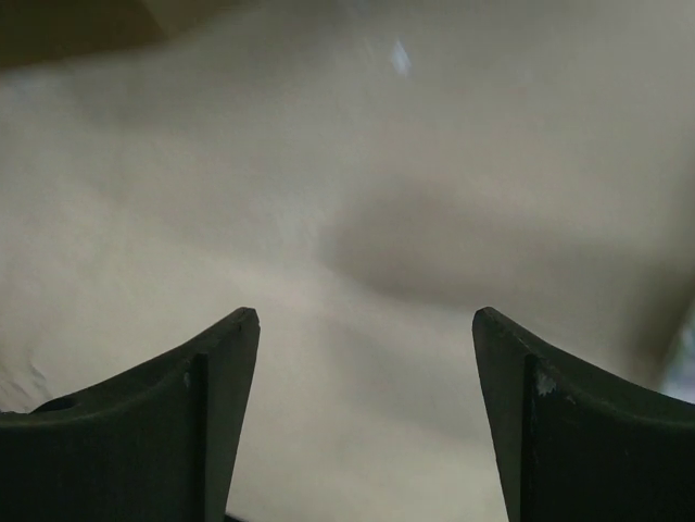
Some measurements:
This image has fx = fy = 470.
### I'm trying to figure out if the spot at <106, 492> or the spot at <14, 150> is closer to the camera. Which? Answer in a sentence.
The spot at <106, 492> is closest.

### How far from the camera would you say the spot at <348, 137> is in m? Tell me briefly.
About 0.160 meters.

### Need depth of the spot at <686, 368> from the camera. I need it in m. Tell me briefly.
Maybe 0.150 meters.

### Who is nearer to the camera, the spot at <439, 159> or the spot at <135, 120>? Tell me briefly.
the spot at <439, 159>

